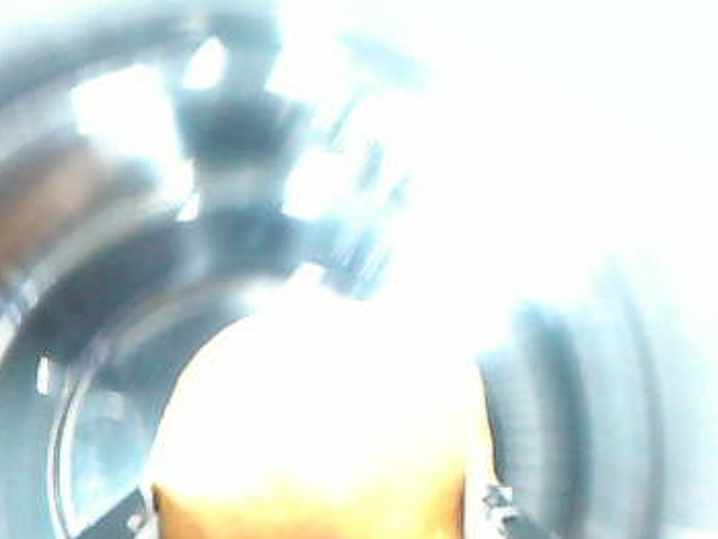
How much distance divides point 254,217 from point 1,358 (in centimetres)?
9.8

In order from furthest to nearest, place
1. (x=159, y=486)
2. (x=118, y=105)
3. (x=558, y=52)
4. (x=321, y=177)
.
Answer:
(x=558, y=52) > (x=321, y=177) > (x=118, y=105) > (x=159, y=486)

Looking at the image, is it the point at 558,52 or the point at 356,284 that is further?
the point at 558,52

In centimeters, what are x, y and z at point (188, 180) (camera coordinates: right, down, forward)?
(-5.7, -3.0, 30.9)

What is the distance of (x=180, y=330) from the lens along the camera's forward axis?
34.1cm

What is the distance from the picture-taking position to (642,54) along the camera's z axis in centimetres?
39.7

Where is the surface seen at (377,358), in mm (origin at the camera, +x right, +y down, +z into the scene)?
(3, 12, 125)

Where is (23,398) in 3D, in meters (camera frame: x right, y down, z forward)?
(-0.114, 0.044, 0.308)

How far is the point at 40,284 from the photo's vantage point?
301 mm

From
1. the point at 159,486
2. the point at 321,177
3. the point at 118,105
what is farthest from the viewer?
the point at 321,177

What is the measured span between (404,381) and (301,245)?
21.4 centimetres

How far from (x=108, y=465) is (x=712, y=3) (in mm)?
308

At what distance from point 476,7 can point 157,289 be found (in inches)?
7.15

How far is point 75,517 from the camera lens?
0.320 m

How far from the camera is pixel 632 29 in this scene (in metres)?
0.400

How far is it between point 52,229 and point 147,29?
2.88 inches

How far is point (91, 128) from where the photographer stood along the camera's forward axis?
27.2cm

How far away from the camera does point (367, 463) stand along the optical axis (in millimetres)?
119

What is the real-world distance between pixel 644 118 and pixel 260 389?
310mm

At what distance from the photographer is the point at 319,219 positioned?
0.327 m

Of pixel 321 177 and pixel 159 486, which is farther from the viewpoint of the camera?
pixel 321 177

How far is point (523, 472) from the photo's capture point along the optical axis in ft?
0.946
